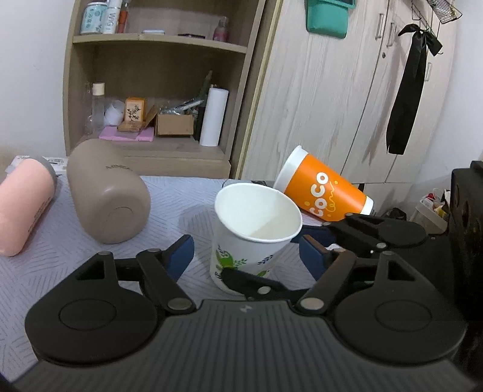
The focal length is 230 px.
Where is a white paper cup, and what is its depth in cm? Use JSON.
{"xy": [250, 241], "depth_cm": 14.0}
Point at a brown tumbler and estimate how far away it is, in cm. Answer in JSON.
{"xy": [108, 193], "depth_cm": 16.3}
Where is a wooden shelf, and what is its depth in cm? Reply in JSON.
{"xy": [157, 83], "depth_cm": 73.3}
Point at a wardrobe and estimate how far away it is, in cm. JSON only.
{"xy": [347, 90], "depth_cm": 60.6}
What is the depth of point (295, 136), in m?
0.638
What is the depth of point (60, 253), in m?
0.160
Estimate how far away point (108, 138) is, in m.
0.586
